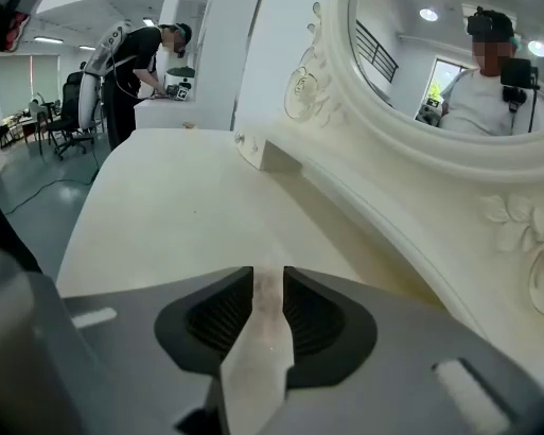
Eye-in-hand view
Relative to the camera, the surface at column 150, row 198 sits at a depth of 19.9 cm.
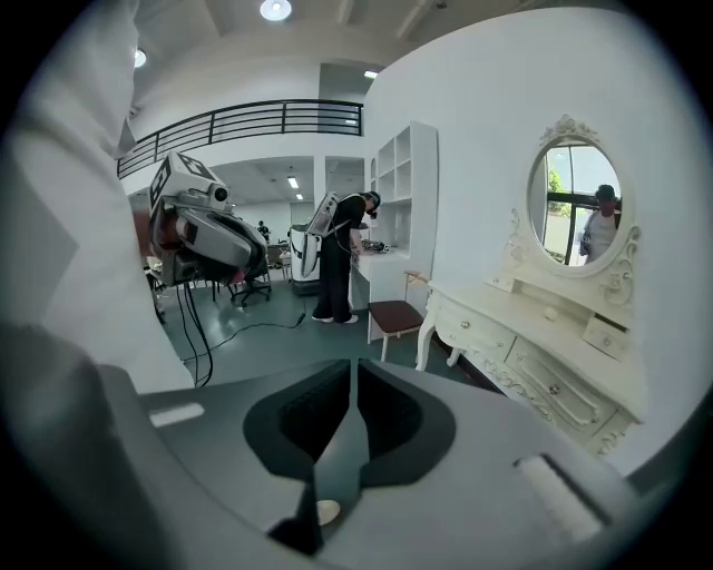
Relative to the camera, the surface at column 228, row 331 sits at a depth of 158.3 cm.
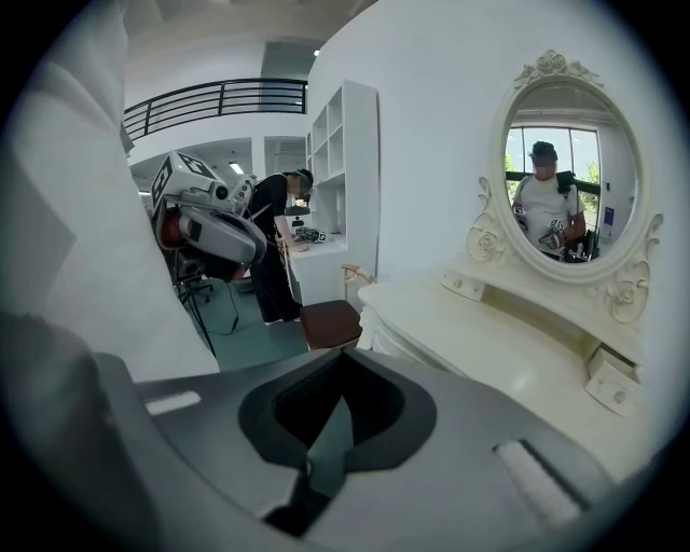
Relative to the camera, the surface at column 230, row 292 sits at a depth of 197.7 cm.
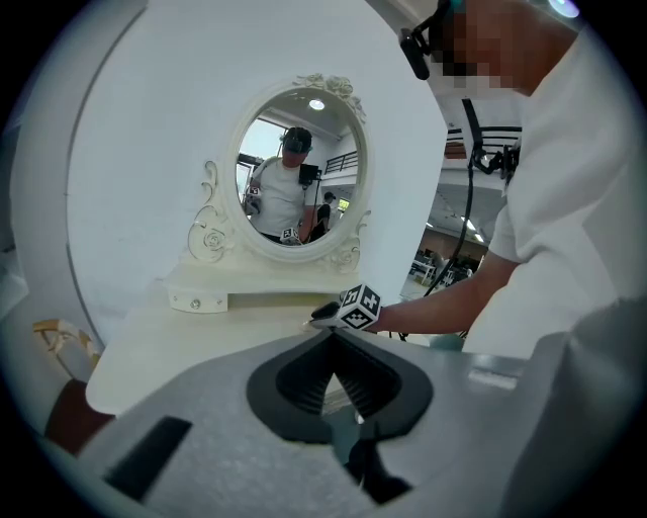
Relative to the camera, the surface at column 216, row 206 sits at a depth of 38.0 cm.
